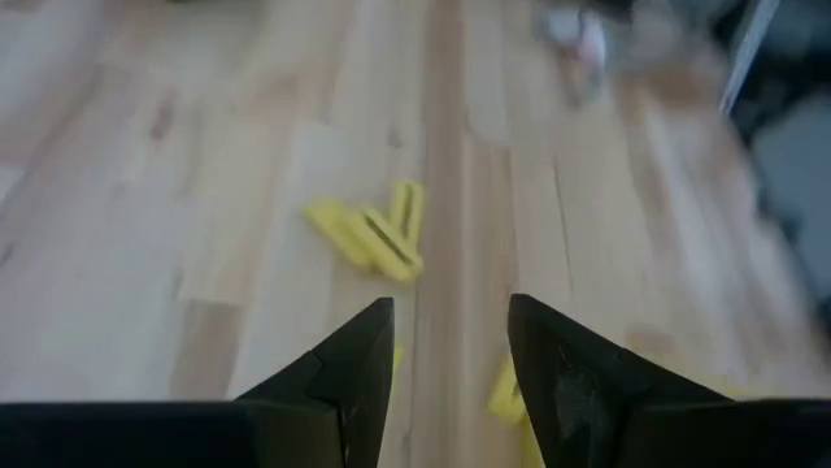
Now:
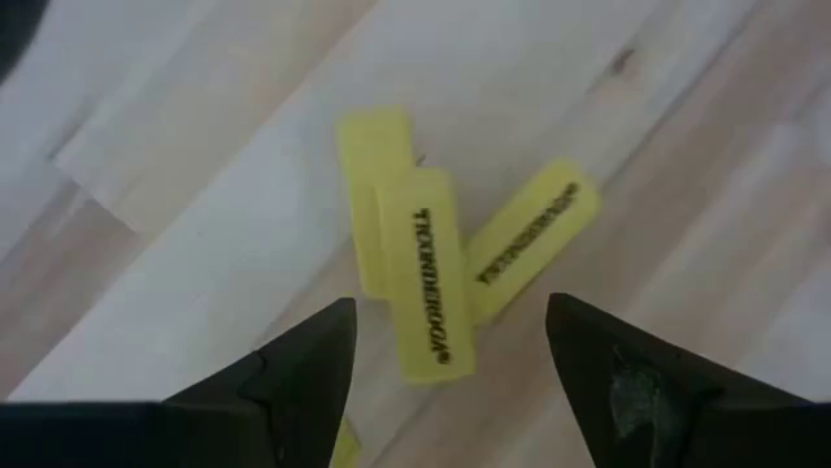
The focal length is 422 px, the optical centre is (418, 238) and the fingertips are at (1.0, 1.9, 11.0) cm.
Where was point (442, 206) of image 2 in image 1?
[369, 210]
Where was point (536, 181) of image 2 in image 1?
[395, 187]
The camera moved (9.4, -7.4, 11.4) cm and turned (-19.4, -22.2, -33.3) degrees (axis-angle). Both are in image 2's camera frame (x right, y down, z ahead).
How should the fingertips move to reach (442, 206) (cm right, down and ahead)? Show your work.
In image 1: (369, 210)
Lens distortion: small
Without the rotation = (369, 210) rotated by (19.4, 22.2, 33.3) degrees = (603, 85)
Disparity in x = 603 - 442 = 161 px
Pixels from centre = 603 - 418 = 185 px
Depth = (focal length * move right - pixels from centre * move ahead) / disparity = (422 * 9.4 - 185 * 11.4) / 161 = (3966.8 - 2109) / 161 = 1857.8 / 161 = 11.5 cm
Right of the camera = (x - centre x) * depth / focal length = (442 - 418) * 11.5 / 422 = 0.7 cm
Down from the camera = (y - centre y) * depth / focal length = (206 - 238) * 11.5 / 422 = -0.9 cm
Offset = (right, down, depth) - fingertips = (0.7, -0.9, 11.5) - (1.0, 1.9, 11.0) = (-0.3, -2.8, 0.5) cm
Is that point where the fingertips would close? no
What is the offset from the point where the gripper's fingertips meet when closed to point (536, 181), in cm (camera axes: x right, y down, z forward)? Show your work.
In image 1: (395, 187)
Lens distortion: small
Without the rotation = (395, 187) rotated by (19.4, 22.2, 33.3) degrees = (648, 74)
Disparity in x = 648 - 536 = 112 px
Pixels from centre = 648 - 418 = 230 px
Depth = (focal length * move right - pixels from centre * move ahead) / disparity = (422 * 9.4 - 230 * 11.4) / 112 = (3966.8 - 2622) / 112 = 1344.8 / 112 = 12.0 cm
Right of the camera = (x - centre x) * depth / focal length = (536 - 418) * 12.0 / 422 = 3.4 cm
Down from the camera = (y - centre y) * depth / focal length = (181 - 238) * 12.0 / 422 = -1.6 cm
Offset = (right, down, depth) - fingertips = (3.4, -1.6, 12.0) - (1.0, 1.9, 11.0) = (2.4, -3.5, 1.0) cm
Is that point where the fingertips would close? no
